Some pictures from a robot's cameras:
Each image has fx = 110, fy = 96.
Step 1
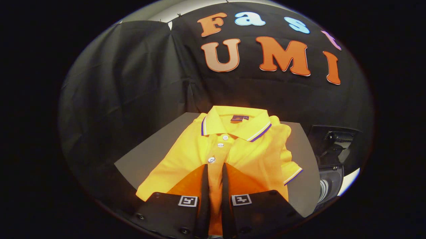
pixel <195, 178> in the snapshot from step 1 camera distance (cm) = 10.1
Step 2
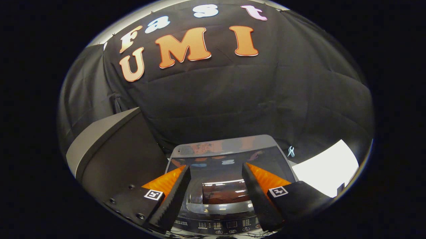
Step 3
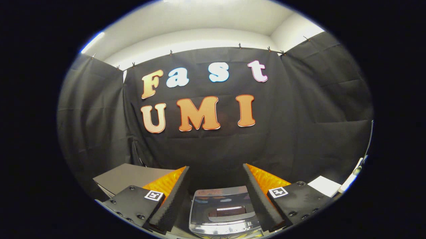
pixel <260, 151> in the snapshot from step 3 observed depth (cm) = 90.6
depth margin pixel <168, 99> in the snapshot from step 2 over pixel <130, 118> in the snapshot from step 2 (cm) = 55.5
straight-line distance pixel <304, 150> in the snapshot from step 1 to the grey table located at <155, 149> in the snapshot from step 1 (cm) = 47.8
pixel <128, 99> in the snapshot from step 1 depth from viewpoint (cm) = 49.7
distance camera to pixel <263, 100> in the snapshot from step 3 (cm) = 93.4
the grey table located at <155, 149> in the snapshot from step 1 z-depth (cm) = 31.8
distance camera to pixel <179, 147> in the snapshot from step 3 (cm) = 93.0
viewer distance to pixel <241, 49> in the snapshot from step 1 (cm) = 59.0
